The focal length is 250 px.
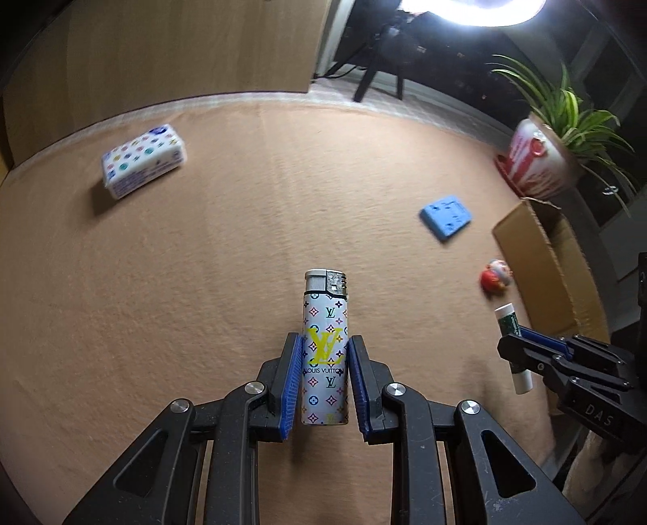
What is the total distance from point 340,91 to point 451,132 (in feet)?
0.745

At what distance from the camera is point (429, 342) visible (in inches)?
6.69

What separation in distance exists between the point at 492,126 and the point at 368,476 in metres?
0.930

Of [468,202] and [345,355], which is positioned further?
[468,202]

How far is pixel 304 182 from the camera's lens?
209 mm

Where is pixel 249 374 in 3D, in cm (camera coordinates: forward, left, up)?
(13.2, 4.4, -5.8)

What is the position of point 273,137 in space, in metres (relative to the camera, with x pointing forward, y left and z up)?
(0.230, 0.055, 0.146)

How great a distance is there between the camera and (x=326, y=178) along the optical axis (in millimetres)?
218

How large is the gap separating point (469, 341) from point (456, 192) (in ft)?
0.632

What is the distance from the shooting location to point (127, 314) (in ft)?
0.407

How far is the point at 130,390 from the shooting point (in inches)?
4.13

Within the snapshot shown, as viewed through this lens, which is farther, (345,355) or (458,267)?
(458,267)

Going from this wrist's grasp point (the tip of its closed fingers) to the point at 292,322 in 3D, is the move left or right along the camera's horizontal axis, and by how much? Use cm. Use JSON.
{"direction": "left", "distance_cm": 2.0}

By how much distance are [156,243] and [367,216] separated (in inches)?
6.76

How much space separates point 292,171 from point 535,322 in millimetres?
307

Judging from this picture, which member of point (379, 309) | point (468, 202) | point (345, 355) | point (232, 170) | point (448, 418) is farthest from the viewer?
point (468, 202)

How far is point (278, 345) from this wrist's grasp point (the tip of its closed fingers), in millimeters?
32

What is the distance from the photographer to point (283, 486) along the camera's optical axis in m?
0.105

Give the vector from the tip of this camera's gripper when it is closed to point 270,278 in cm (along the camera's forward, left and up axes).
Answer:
(3.2, 3.6, 3.3)

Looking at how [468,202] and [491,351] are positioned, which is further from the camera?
[468,202]

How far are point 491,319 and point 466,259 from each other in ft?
0.213

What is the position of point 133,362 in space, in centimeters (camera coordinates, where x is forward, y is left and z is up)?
(11.3, 11.8, -5.4)

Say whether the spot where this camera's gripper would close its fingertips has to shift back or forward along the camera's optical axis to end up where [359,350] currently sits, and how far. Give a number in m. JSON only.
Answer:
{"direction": "back", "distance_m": 0.024}

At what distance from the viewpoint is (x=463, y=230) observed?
24.1 cm

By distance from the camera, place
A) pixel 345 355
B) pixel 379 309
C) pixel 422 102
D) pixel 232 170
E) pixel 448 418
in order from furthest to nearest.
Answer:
pixel 422 102 > pixel 232 170 > pixel 379 309 > pixel 345 355 > pixel 448 418

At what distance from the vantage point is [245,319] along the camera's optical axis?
0.479 ft

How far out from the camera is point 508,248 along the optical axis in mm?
238
